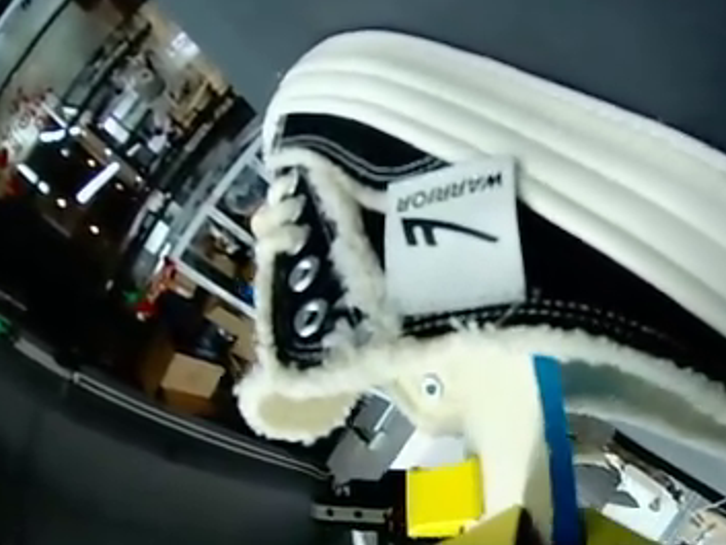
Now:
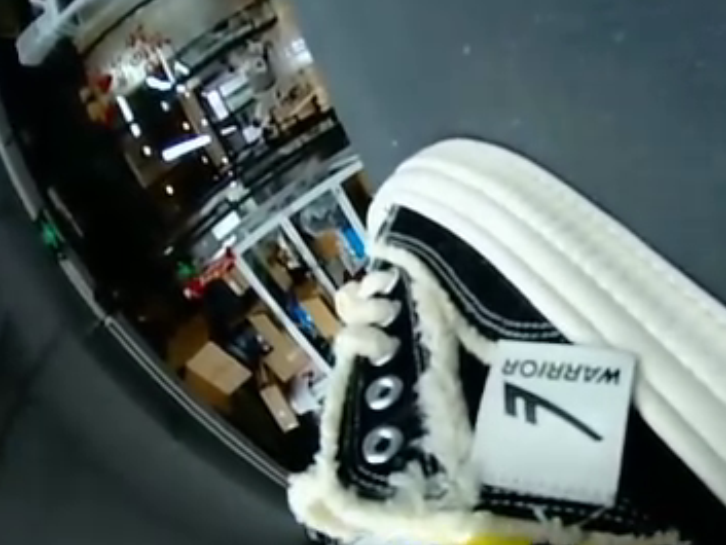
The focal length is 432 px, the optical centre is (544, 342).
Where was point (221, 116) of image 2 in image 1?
[122, 139]
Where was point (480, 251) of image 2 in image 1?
[359, 120]
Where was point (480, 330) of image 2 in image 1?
[374, 186]
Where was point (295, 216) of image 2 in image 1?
[220, 202]
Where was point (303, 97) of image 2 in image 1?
[197, 89]
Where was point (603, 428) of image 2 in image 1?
[497, 229]
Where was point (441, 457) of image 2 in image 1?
[362, 306]
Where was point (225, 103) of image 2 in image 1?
[123, 125]
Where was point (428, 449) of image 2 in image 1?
[350, 303]
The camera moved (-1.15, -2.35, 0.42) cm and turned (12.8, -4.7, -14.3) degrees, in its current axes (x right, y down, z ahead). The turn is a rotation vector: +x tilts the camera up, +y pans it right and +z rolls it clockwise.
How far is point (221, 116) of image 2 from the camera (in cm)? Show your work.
Same point in image 1: (122, 139)
Lens distortion: too large to triangulate
Depth by eye ≈ 320.1 cm
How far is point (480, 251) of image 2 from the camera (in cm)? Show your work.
Same point in image 1: (359, 120)
Lens distortion: too large to triangulate
Depth by eye ≈ 12.7 cm
